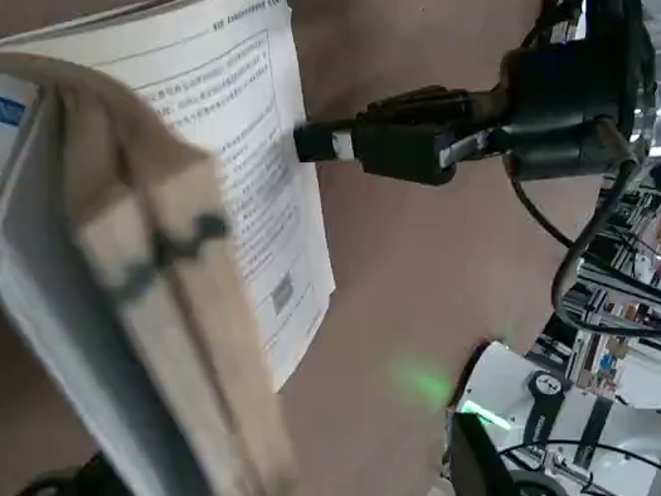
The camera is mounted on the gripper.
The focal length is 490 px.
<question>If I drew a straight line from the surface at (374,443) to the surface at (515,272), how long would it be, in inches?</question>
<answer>15.9 in</answer>
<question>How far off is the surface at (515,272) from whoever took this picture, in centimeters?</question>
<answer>82.0 cm</answer>
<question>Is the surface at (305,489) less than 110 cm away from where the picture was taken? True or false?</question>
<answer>True</answer>
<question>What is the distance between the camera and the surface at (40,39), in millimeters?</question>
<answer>172 mm</answer>
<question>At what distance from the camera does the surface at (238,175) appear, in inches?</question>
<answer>9.9 in</answer>
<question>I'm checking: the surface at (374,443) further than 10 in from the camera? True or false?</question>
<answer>True</answer>
